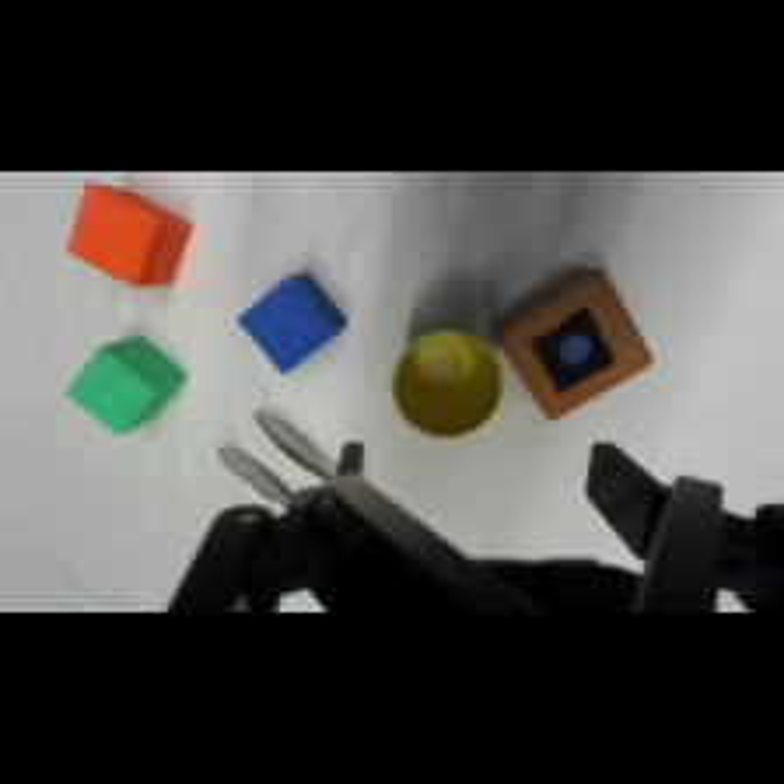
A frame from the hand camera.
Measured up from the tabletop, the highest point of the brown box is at 0.039m.
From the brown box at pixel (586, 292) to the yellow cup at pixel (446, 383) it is 0.131m.
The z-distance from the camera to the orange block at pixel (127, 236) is 0.309m.
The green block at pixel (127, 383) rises 0.051m from the tabletop.
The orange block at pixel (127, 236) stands 0.050m high.
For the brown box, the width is 0.085m.
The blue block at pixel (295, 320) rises 0.049m from the tabletop.
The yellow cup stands 0.068m high.
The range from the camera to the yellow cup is 0.374m.
